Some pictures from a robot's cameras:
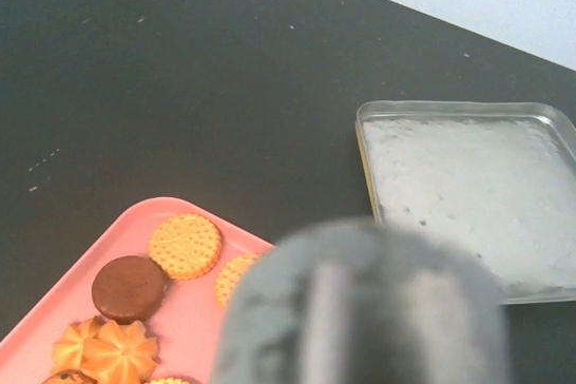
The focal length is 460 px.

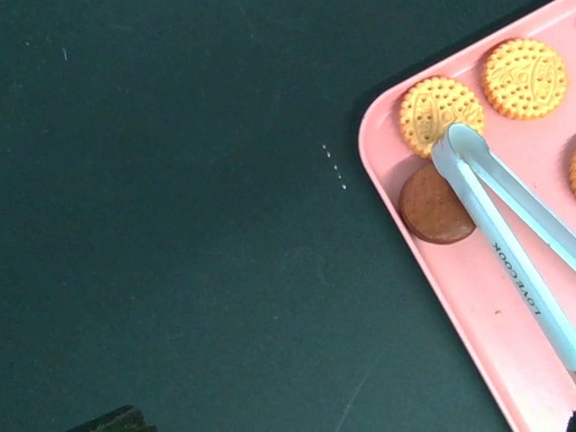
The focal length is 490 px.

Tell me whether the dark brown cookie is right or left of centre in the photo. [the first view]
left

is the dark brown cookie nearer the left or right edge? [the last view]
right

